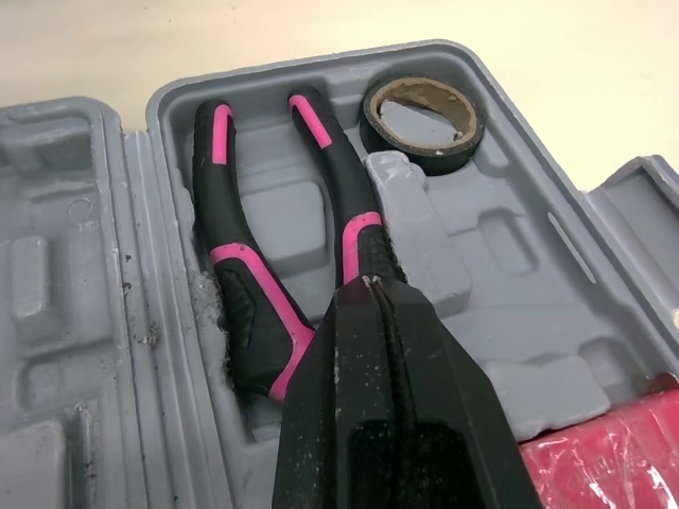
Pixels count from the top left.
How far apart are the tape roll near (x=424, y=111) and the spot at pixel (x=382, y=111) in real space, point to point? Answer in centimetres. 1.6 cm
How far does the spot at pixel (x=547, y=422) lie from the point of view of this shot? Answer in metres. 0.097 m
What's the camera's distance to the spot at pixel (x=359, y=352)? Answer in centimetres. 6.5 cm
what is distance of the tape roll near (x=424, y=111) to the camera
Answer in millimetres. 150 mm
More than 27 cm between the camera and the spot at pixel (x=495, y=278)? no
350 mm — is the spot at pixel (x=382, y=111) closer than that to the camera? yes
